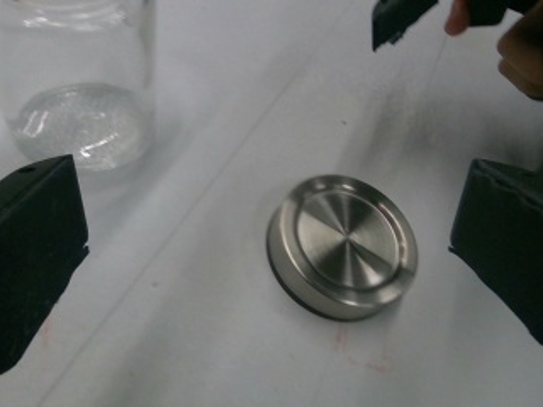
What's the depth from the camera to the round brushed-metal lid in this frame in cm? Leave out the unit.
17.8
